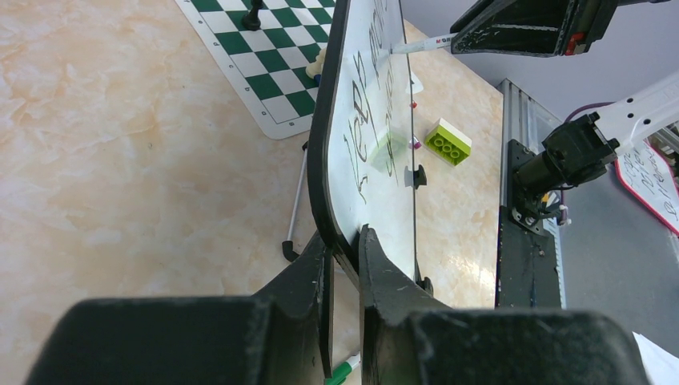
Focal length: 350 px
1. Moving the white marker located at (x=432, y=43) toward the board located at (x=263, y=58): is that a move to the left or to the right in this view?
Left
2. Would carrying the white marker located at (x=432, y=43) to the whiteboard located at (x=361, y=190) move it farther from the camera or closer to the camera?
Closer
3. To move the whiteboard located at (x=361, y=190) onto the spot where the board located at (x=263, y=58) is, which way and how far in camera left/right, up/down and forward/back? In mm, please.
Left 116 mm, then up 176 mm, then forward 297 mm
4. To be placed on the whiteboard located at (x=361, y=190), does the white marker located at (x=432, y=43) have to go down or up in the frame?
Down
